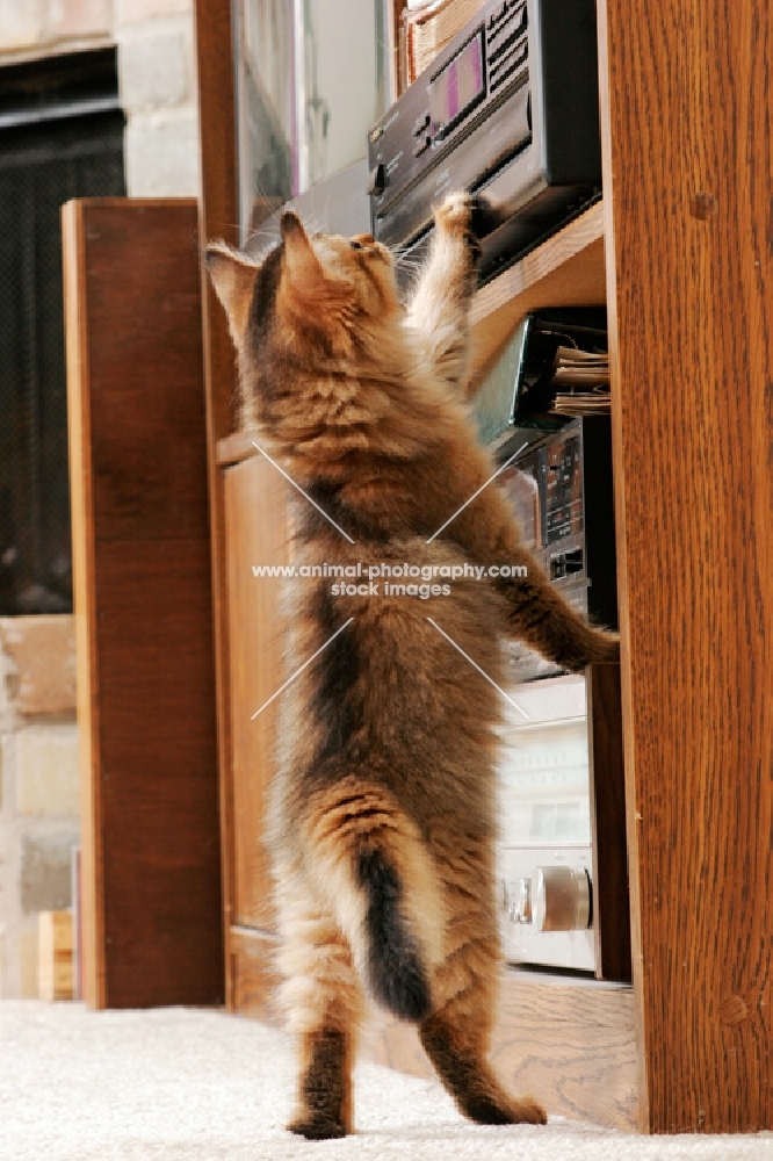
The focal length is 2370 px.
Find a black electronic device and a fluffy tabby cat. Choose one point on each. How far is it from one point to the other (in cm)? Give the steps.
Black electronic device: pixel (568, 520), depth ~ 111.0 cm
Fluffy tabby cat: pixel (388, 661), depth ~ 98.5 cm
Offset in the image plane ~ 10.4 cm
Depth offset = 111.0 - 98.5 = 12.5 cm
Total distance = sqrt(offset in the image plane**2 + depth offset**2) = sqrt(10.4**2 + 12.5**2) = 16.3 cm
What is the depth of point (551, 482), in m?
1.13
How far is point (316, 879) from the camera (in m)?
0.99
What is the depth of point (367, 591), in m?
1.00
